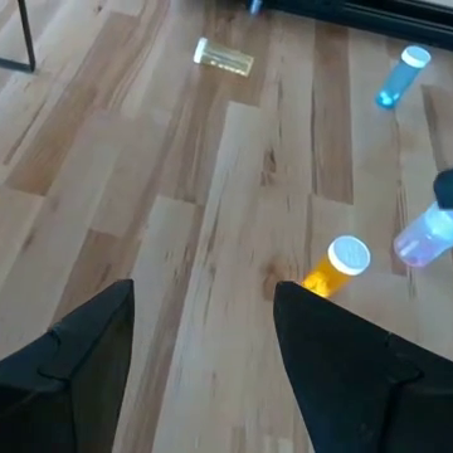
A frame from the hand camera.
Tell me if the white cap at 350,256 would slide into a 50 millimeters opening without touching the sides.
yes

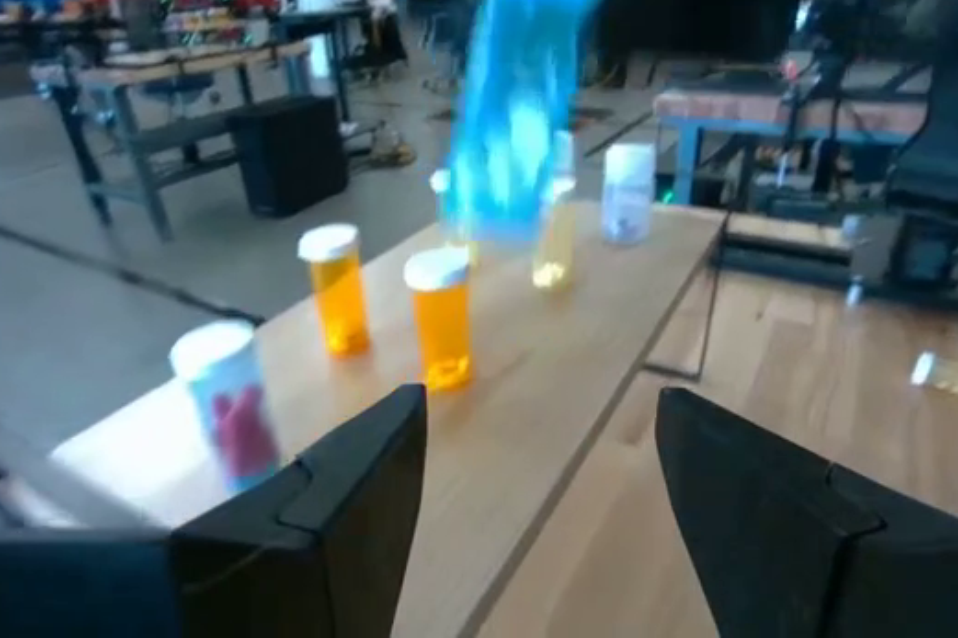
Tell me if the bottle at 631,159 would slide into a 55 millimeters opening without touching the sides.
yes

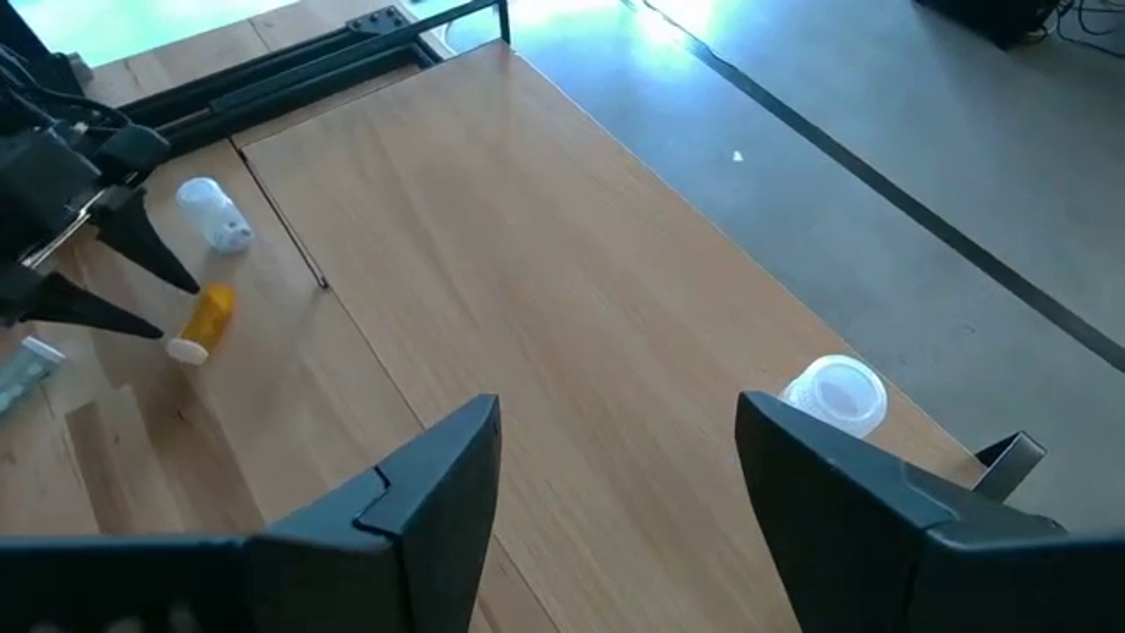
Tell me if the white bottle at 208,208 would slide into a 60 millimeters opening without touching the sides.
yes

